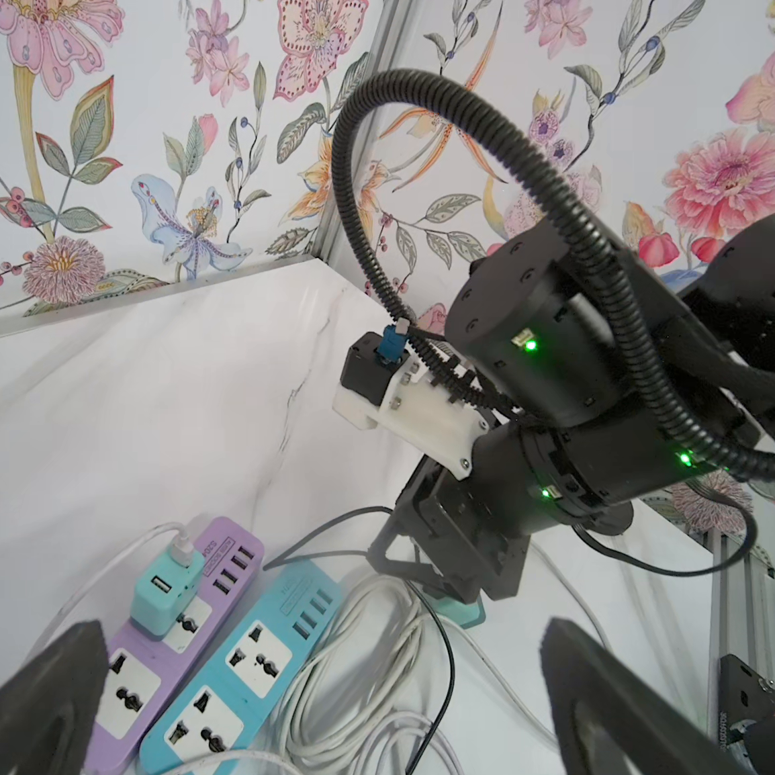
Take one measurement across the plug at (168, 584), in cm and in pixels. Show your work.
Real span ≈ 5.3 cm
Edge pixels: (140, 625), (194, 549)
Apparent span = √((194 - 140)² + (625 - 549)²) = 93 px
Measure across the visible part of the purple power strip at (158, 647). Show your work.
Real span ≈ 5.0 cm
Edge pixels: (123, 624), (190, 669)
Apparent span = √((190 - 123)² + (669 - 624)²) = 81 px
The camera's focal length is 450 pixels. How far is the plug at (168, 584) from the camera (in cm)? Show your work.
Distance = focal length × real span / apparent span = 450 × 5.3 / 93 = 25.6 cm
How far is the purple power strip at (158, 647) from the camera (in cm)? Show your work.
Distance = focal length × real span / apparent span = 450 × 5.0 / 81 = 27.8 cm
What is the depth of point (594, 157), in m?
0.576
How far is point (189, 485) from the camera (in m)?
0.403
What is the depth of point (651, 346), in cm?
14.7
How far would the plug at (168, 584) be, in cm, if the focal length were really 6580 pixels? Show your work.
Distance = focal length × real span / apparent span = 6580 × 5.3 / 93 = 375.0 cm
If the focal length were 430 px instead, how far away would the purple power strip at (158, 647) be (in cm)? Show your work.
Distance = focal length × real span / apparent span = 430 × 5.0 / 81 = 26.5 cm
